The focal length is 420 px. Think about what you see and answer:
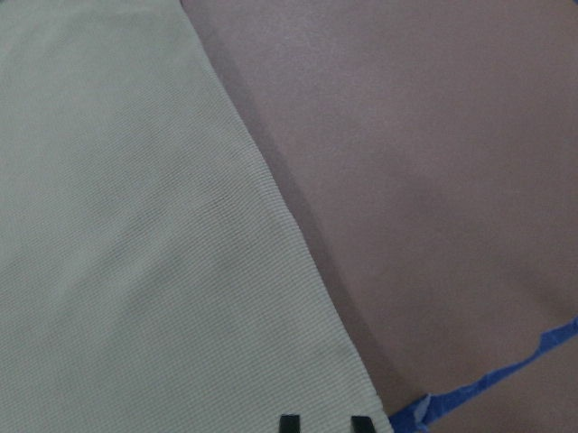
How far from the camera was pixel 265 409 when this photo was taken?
0.184 metres

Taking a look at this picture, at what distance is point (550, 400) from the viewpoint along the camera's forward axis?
16.3 centimetres

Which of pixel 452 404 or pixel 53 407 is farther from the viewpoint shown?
pixel 53 407

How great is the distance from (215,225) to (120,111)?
0.103m

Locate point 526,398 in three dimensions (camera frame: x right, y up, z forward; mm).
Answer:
(94, -73, 165)

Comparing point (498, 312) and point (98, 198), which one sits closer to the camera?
point (498, 312)

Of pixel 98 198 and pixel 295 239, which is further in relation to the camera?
pixel 98 198

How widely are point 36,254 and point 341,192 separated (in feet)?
0.581

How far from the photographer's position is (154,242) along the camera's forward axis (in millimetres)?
222

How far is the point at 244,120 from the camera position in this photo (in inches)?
9.26

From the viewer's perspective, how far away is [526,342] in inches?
6.73

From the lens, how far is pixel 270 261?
0.203 m

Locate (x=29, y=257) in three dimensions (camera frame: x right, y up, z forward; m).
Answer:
(-0.150, -0.024, 0.240)

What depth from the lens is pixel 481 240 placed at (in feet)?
0.613

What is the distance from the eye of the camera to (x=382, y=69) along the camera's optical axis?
8.82 inches

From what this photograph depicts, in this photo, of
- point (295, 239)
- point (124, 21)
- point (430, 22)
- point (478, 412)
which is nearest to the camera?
point (478, 412)

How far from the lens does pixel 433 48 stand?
22.0 cm

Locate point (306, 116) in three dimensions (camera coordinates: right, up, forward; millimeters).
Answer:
(9, 53, 226)

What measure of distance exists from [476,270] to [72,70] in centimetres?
27.2

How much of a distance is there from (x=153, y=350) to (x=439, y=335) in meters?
0.134

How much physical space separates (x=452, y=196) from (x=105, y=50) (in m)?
0.235

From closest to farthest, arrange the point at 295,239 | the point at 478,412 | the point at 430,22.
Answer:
the point at 478,412
the point at 295,239
the point at 430,22
